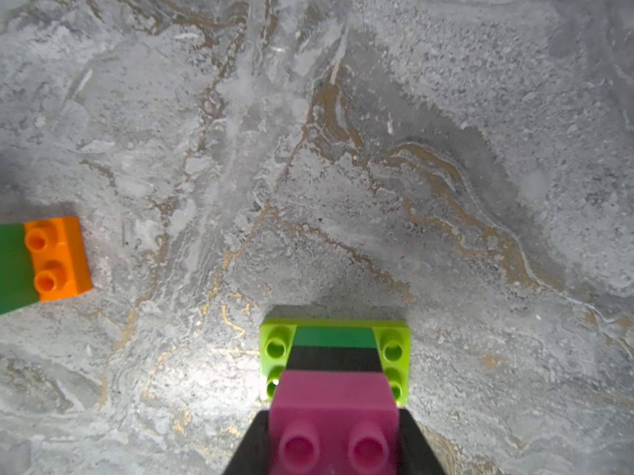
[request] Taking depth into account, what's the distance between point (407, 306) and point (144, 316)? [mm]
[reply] ~116 millimetres
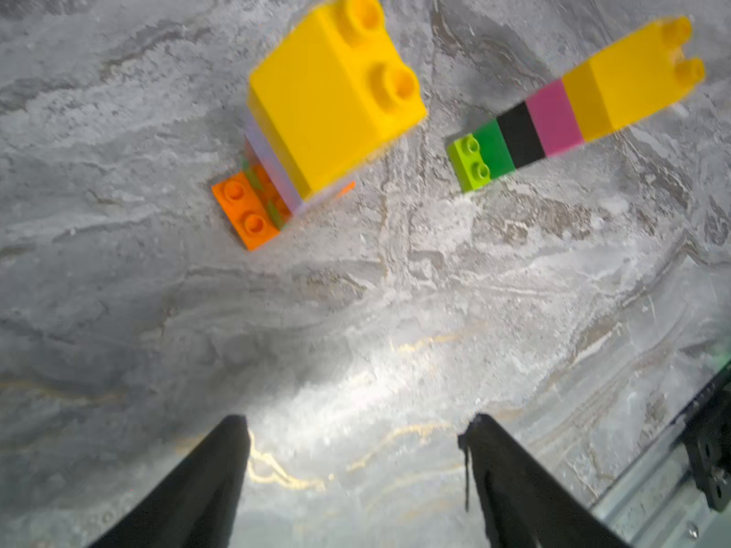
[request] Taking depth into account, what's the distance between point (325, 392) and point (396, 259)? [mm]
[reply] ~78 millimetres
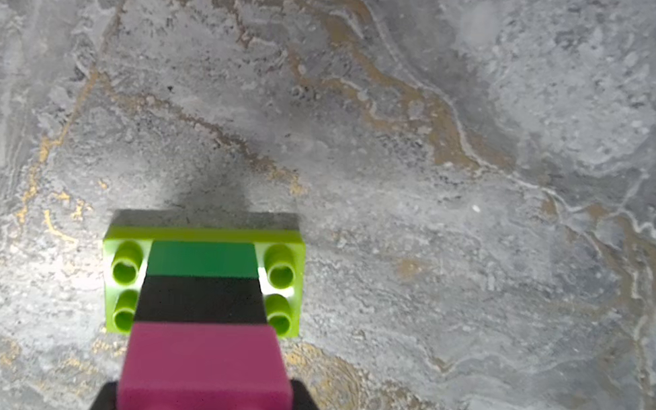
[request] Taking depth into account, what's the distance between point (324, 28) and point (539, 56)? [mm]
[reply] ~65 millimetres
